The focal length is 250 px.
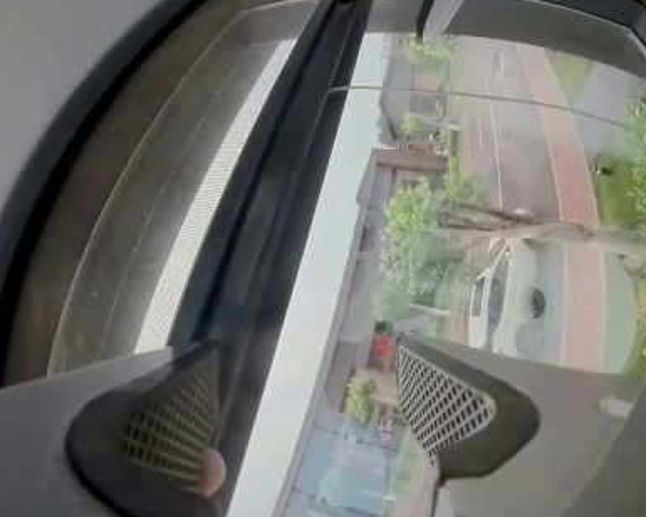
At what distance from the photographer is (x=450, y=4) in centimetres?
11.0

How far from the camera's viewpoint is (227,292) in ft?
0.31

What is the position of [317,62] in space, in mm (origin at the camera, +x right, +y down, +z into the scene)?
(-1, -101, 108)

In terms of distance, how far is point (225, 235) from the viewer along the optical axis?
94 millimetres

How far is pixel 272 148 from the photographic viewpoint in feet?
0.33

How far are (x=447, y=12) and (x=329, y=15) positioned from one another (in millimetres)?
85

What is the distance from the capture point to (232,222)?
3.74 inches

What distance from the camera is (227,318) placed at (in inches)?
3.68

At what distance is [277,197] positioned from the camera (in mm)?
100

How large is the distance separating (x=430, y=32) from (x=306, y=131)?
0.14m

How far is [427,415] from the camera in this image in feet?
0.26

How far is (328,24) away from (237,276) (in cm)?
14.9

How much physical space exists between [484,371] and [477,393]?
10 mm

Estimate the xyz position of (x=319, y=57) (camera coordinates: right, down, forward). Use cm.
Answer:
(0.0, -10.5, 10.8)

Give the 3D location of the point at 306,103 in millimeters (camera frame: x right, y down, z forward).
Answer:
(-7, -73, 105)

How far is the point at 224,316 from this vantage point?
0.09m
